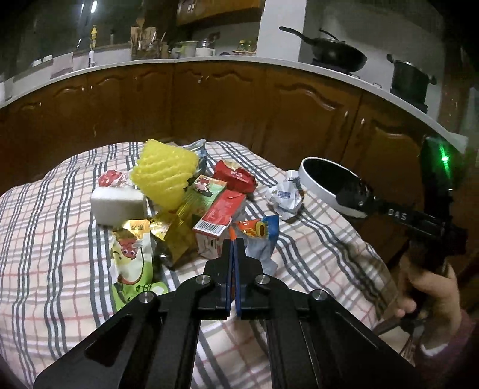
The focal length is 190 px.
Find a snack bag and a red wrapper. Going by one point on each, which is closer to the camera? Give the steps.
Snack bag: at (130, 269), depth ≈ 16.0 cm
Red wrapper: at (238, 179), depth ≈ 29.7 cm
Compare the depths: 16.0 < 29.7
Answer: snack bag
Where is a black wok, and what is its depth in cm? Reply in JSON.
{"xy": [346, 59], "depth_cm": 57.9}
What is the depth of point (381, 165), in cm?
51.2
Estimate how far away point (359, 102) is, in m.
0.485
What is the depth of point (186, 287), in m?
0.072
